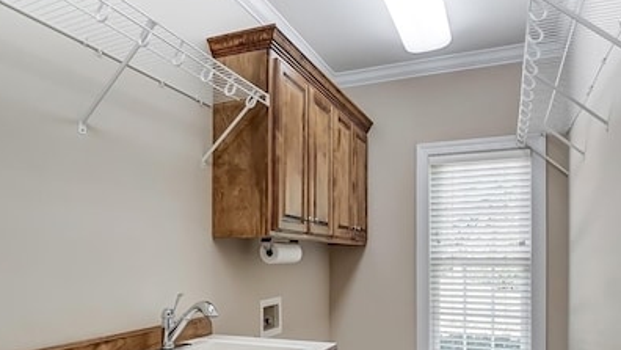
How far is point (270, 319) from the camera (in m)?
2.637
